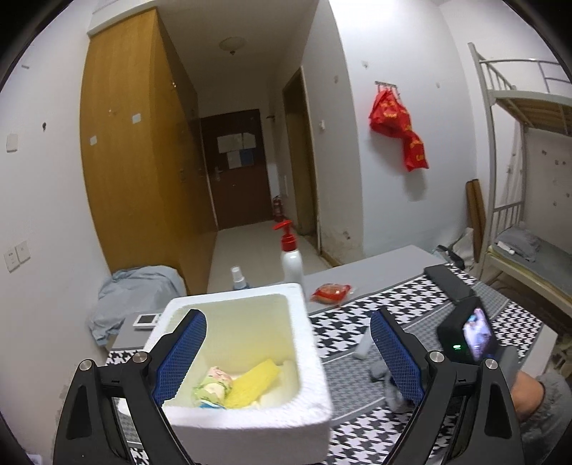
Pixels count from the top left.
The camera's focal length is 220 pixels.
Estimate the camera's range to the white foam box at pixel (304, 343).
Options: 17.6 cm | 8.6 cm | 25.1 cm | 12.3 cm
17.6 cm
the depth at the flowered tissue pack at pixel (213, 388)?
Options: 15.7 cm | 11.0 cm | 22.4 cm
22.4 cm
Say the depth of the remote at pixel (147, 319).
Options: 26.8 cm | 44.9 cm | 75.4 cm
44.9 cm
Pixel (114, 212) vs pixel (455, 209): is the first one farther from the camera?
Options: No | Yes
No
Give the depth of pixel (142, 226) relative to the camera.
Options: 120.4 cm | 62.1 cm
120.4 cm
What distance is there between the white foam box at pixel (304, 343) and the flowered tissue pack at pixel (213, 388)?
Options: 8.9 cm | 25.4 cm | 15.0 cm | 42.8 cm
15.0 cm
